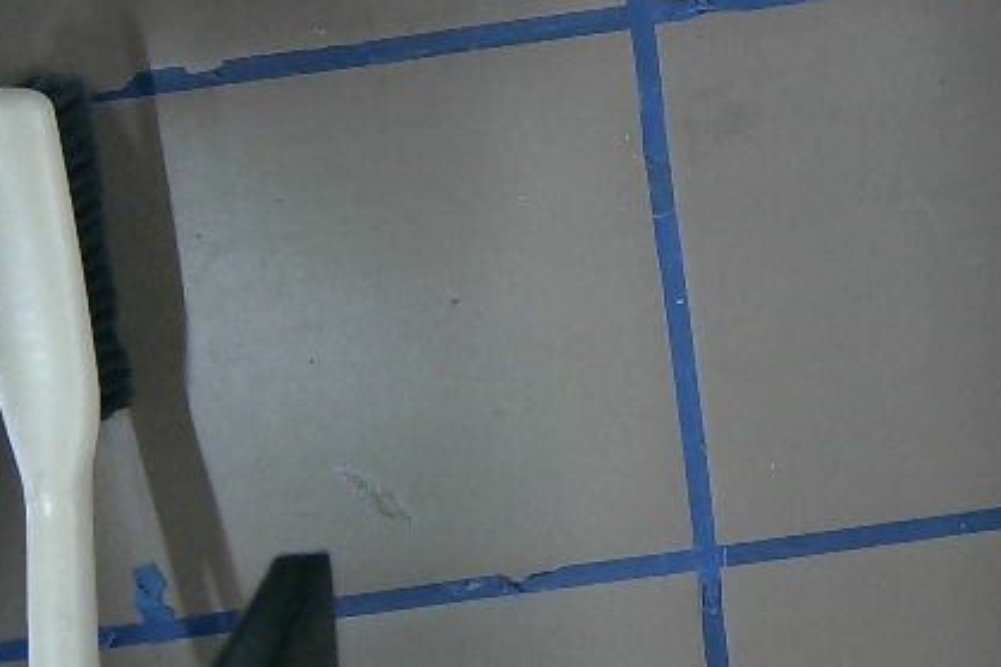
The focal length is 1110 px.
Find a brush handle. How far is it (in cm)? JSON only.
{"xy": [15, 190], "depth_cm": 41.6}
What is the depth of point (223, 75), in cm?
46.3
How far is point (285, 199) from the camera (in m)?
0.469
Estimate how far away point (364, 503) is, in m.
0.485
